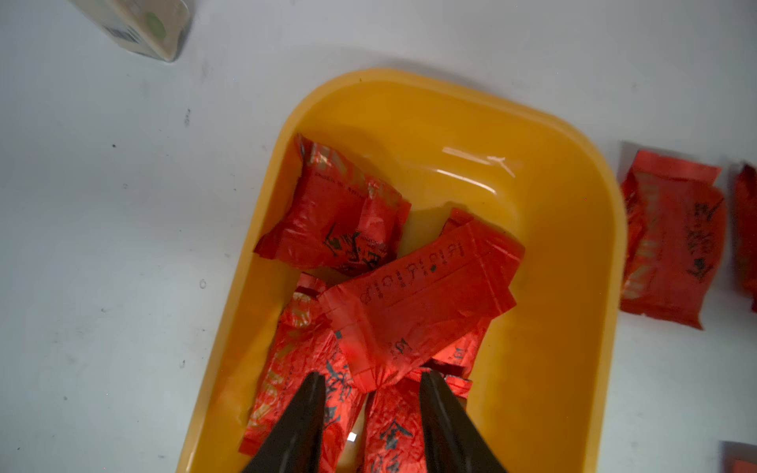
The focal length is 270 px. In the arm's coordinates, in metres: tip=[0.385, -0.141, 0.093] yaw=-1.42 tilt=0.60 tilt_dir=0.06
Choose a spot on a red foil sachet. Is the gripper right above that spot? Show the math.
Red foil sachet: at (343, 222)
Going straight down, the gripper lands at: (370, 348)
Error right in the picture ≈ -0.013 m
Error up in the picture ≈ 0.060 m
Picture right, in the arm's axes = (cos(yaw), sin(yaw)) = (cos(-1.42), sin(-1.42)) = (0.150, -0.989)
Picture up, in the arm's axes = (-sin(yaw), cos(yaw)) = (0.989, 0.150)
Move = error right · picture right + error up · picture up = -0.013 · (0.150, -0.989) + 0.060 · (0.989, 0.150) = (0.057, 0.022) m
Target = tip + move = (0.385, -0.141) + (0.057, 0.022) = (0.442, -0.119) m
Length of the move = √(0.057² + 0.022²) = 0.061 m
Lined up (within 0.02 m)? 0.061 ≥ 0.02, so no
